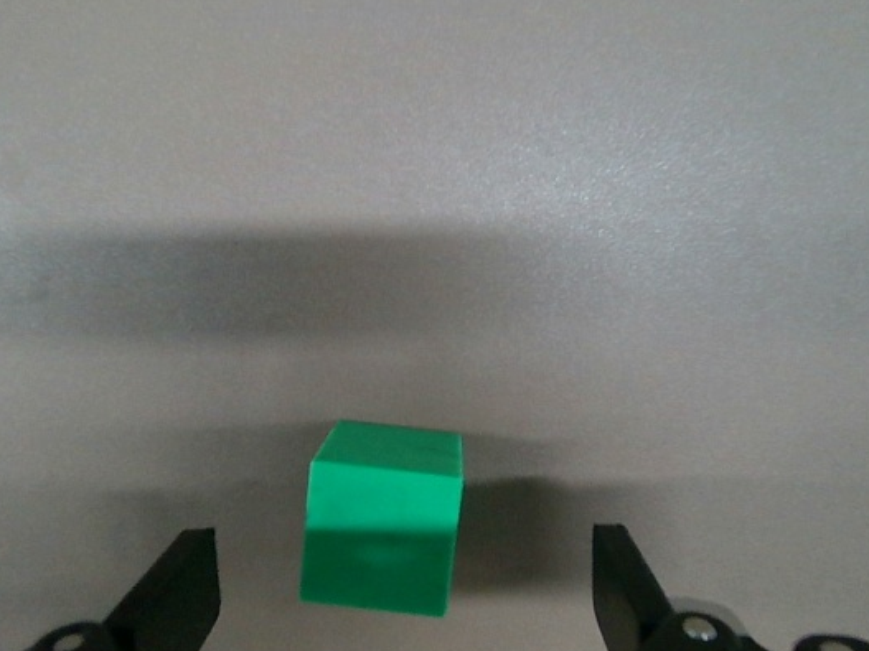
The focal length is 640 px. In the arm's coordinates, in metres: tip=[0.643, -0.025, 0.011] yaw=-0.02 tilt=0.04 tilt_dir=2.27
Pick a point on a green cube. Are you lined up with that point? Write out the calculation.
Green cube: at (383, 483)
Where the gripper would land: (405, 537)
Offset right in the image ≈ -0.003 m
Offset up in the image ≈ 0.020 m
Image right, in the arm's axes = (cos(yaw), sin(yaw)) = (cos(-0.02), sin(-0.02)) = (1.000, -0.020)
Image up, in the arm's axes = (-sin(yaw), cos(yaw)) = (0.020, 1.000)
Move = offset right × image right + offset up × image up = -0.003 × (1.000, -0.020) + 0.020 × (0.020, 1.000) = (-0.003, 0.020) m
New position = tip + move = (0.643, -0.025) + (-0.003, 0.020) = (0.640, -0.005) m
Distance to move = √((-0.003)² + 0.020²) = 0.02022 m
Lined up (within 0.02 m)? 0.02022 ≥ 0.02, so no
